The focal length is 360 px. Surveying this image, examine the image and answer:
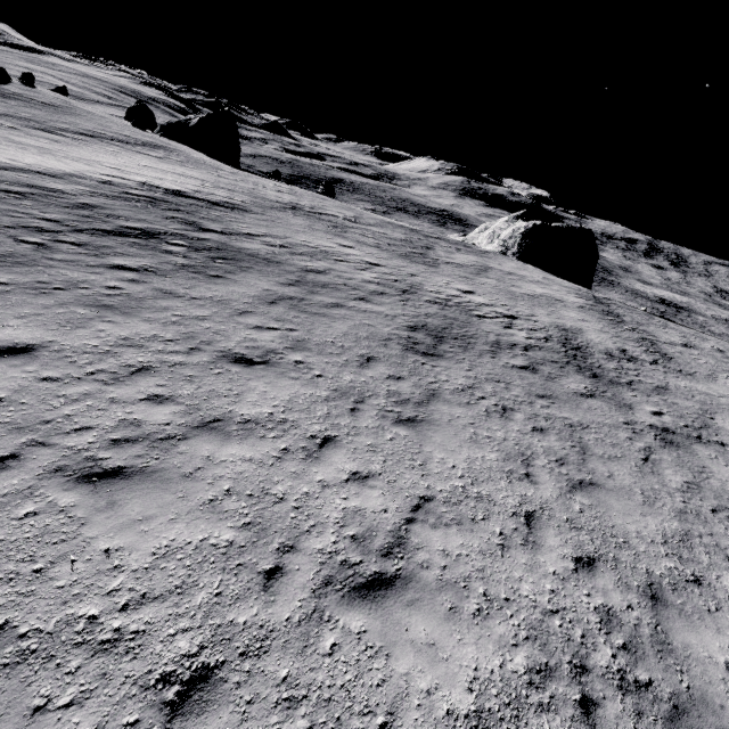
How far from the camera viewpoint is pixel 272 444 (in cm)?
675

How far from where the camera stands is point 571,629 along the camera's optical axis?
519cm

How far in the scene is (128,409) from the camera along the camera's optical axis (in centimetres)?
654

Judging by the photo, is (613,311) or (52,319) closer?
(52,319)

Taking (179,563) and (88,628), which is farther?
(179,563)

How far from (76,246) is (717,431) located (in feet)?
75.6

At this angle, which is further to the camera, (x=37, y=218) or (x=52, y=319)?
(x=37, y=218)

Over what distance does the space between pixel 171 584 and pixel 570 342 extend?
1887 cm

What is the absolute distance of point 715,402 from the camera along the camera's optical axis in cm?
1590

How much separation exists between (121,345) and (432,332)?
33.2 ft

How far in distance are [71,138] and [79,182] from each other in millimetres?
14831

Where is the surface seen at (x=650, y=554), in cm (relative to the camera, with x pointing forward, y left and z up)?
(693, -545, -361)

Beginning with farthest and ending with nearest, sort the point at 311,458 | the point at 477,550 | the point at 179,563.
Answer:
the point at 311,458 > the point at 477,550 > the point at 179,563

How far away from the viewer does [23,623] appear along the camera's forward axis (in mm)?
3678

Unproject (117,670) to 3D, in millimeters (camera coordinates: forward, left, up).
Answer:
(3564, 2412, -2991)

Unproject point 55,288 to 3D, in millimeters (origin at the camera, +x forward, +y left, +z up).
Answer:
(9367, 7947, 1947)

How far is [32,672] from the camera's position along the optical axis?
11.1 feet

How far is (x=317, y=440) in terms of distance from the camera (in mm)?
7180

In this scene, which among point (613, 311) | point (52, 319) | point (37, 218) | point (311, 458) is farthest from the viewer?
point (613, 311)

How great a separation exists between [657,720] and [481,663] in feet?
7.40

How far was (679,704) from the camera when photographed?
185 inches

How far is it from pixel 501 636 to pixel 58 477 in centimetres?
643

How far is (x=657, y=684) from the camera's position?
191 inches
